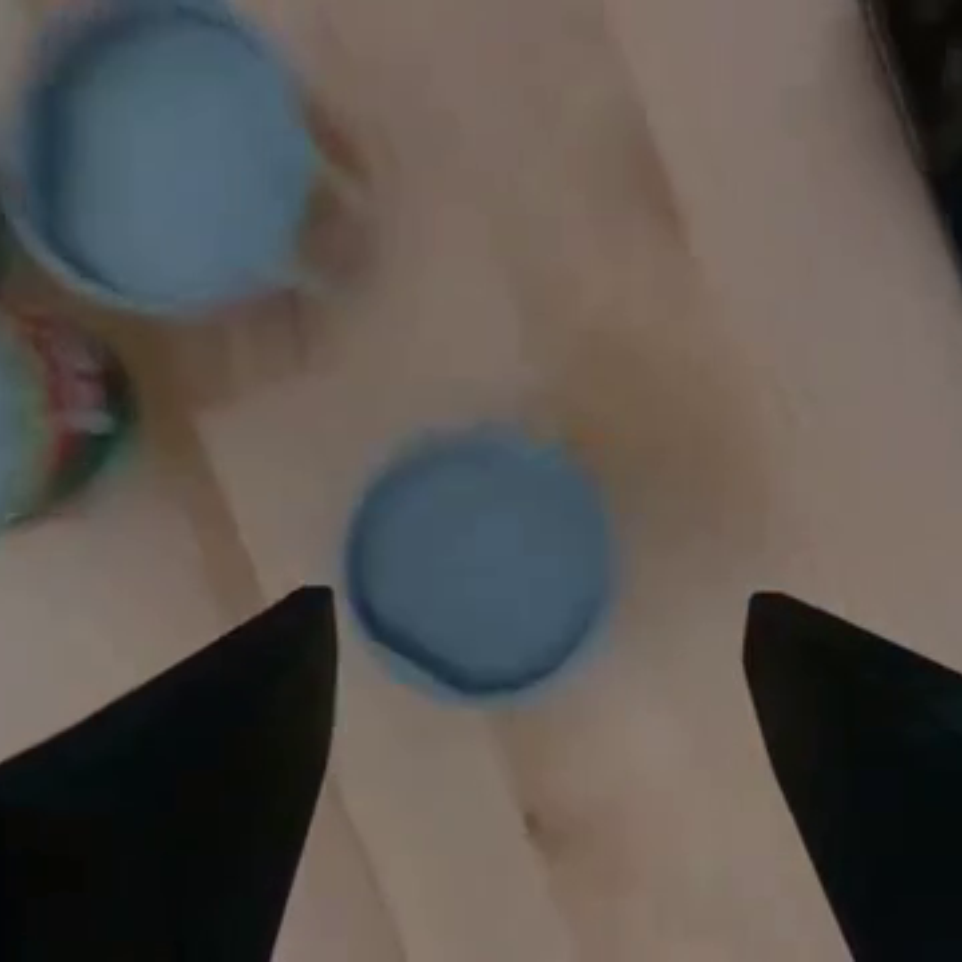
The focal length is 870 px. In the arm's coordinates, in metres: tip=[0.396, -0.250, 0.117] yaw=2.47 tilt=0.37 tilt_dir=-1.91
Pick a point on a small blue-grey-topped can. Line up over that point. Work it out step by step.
Small blue-grey-topped can: at (479, 546)
Going straight down, the gripper lands at: (578, 570)
Error right in the picture ≈ -0.022 m
Error up in the picture ≈ 0.005 m
Picture right, in the arm's axes = (cos(yaw), sin(yaw)) = (cos(2.47), sin(2.47)) = (-0.783, 0.622)
Picture up, in the arm's axes = (-sin(yaw), cos(yaw)) = (-0.622, -0.783)
Move = error right × picture right + error up × picture up = -0.022 × (-0.783, 0.622) + 0.005 × (-0.622, -0.783) = (0.014, -0.018) m
Goal = tip + move = (0.396, -0.250) + (0.014, -0.018) = (0.410, -0.268) m
Distance to move = √(0.014² + (-0.018)²) = 0.023 m
Lined up already (within 0.02 m)? 0.023 ≥ 0.02, so no
